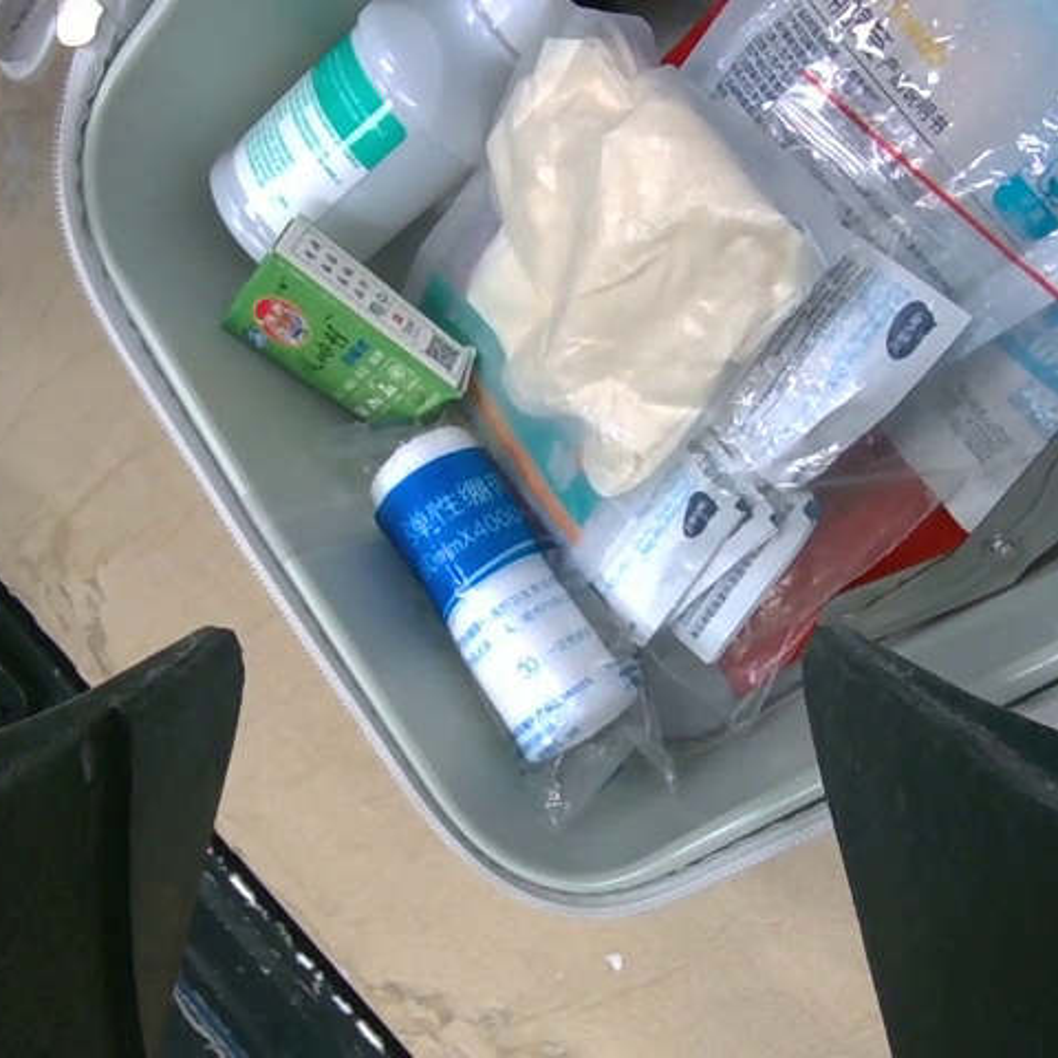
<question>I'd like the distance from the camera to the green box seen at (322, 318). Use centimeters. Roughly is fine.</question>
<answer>23</answer>
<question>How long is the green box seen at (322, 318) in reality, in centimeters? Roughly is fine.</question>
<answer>6</answer>
